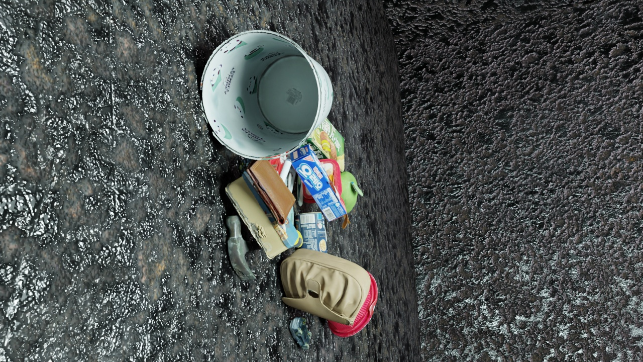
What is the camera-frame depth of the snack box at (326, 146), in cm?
129.2
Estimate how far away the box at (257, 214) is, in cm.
89.8
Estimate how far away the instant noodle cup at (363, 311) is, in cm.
125.8
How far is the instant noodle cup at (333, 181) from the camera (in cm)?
128.9
